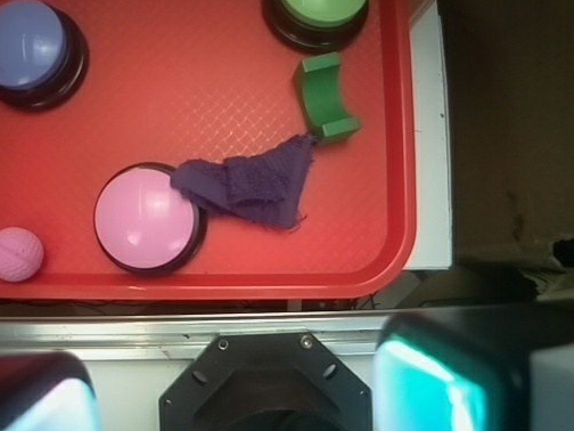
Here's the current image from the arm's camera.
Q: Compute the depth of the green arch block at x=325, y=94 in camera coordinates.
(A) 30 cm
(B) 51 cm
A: (A) 30 cm
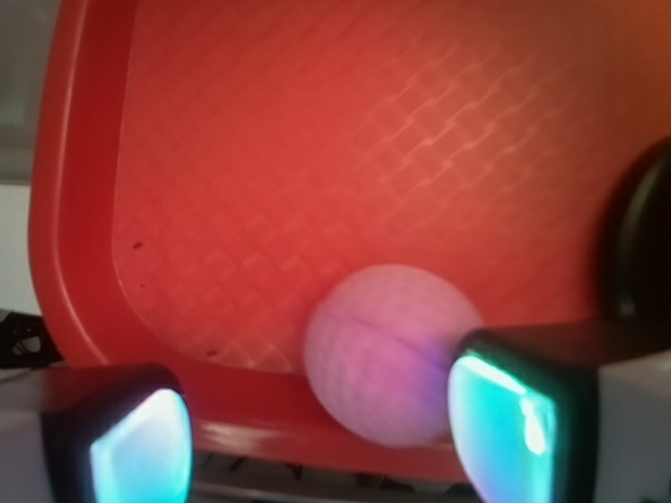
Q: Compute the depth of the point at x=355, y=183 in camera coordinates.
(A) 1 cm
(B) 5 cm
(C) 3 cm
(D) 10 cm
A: (D) 10 cm
